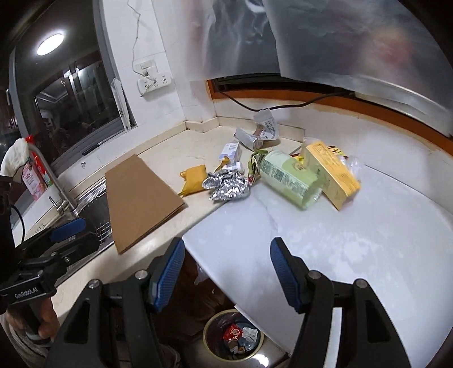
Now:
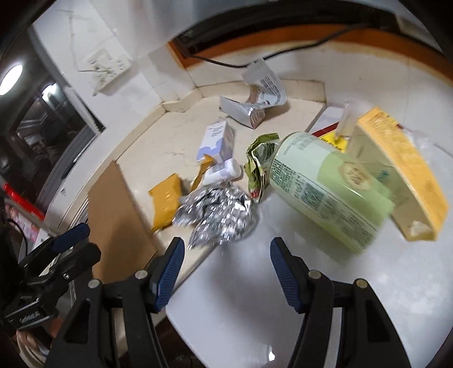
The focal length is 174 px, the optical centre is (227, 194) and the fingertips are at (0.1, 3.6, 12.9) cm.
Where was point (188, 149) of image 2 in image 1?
[208, 156]
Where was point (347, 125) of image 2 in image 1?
[303, 149]
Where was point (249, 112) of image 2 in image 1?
[253, 140]
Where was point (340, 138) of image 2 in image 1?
[302, 157]
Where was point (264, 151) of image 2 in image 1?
[259, 158]
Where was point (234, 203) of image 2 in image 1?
[239, 180]
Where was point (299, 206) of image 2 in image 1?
[272, 182]
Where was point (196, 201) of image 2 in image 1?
[219, 174]
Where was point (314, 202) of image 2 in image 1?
[279, 177]
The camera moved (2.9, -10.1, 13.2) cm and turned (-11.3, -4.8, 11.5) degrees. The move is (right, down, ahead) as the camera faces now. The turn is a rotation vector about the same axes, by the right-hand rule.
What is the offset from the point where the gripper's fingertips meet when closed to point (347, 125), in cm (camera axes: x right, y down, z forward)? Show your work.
Match in image 1: (303, 149)
Lens distortion: too large to triangulate
Depth ~ 12.1 cm
Right of the camera ~ 10.9 cm
Down from the camera ~ -6.2 cm
Offset = (right, down, depth) - fingertips = (10.9, -6.2, 12.1) - (0.1, 3.6, 12.9) = (10.8, -9.8, -0.8) cm
If I closed now, would that point be between the fingertips? no
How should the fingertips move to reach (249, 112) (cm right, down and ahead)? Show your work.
Match in image 1: (253, 140)
Lens distortion: too large to triangulate
Depth ~ 23.7 cm
Right of the camera ~ 3.3 cm
Down from the camera ~ -12.3 cm
Offset = (right, down, depth) - fingertips = (3.3, -12.3, 23.7) - (0.1, 3.6, 12.9) = (3.2, -15.9, 10.8) cm
If I closed now, would that point be between the fingertips? no
